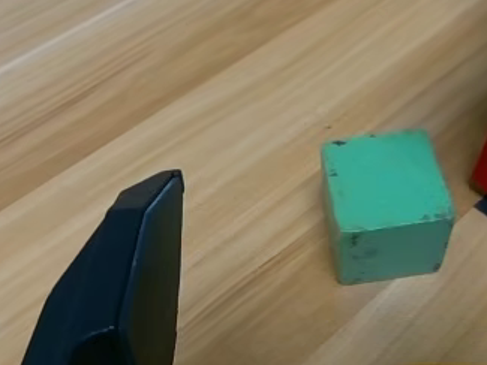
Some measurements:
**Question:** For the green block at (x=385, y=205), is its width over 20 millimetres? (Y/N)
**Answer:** Y

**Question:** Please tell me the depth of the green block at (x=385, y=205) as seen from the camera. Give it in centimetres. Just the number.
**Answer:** 20.2

